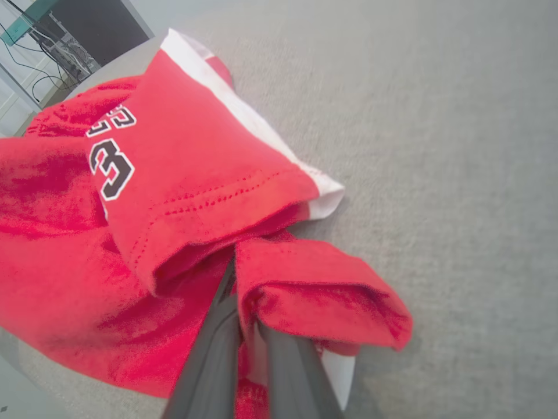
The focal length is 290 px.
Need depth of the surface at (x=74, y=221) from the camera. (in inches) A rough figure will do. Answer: 6 inches
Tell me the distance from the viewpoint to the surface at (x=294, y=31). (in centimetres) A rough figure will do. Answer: 21 centimetres
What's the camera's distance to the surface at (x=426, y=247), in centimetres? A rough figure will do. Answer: 10 centimetres
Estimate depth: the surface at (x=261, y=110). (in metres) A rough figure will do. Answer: 0.17 metres
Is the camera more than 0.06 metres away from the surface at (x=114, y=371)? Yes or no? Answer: Yes
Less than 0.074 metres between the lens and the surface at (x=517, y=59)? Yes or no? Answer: No
